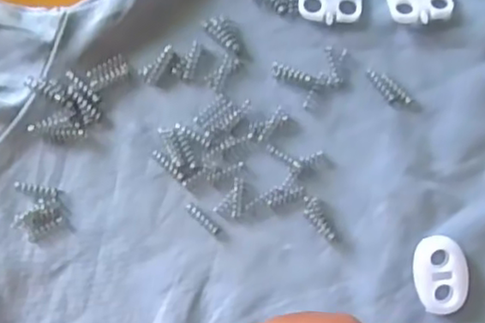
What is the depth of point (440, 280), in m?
0.190
